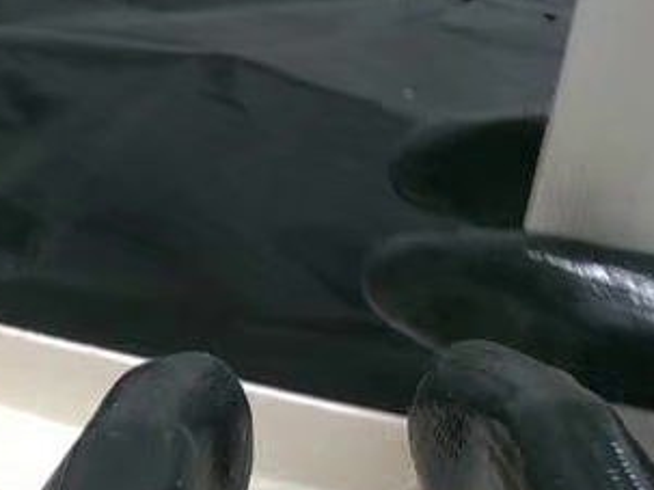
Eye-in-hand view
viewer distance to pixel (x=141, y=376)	9 centimetres.
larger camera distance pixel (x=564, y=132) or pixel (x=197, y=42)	Pixel (x=197, y=42).
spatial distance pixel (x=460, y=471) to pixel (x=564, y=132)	9 centimetres.
